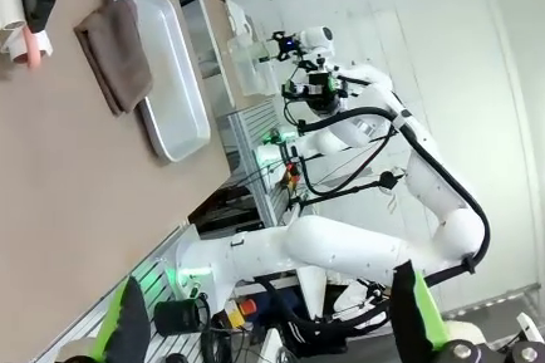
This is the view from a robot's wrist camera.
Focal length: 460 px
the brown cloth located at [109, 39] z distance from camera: 744 mm.
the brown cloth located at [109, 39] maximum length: 172 mm.
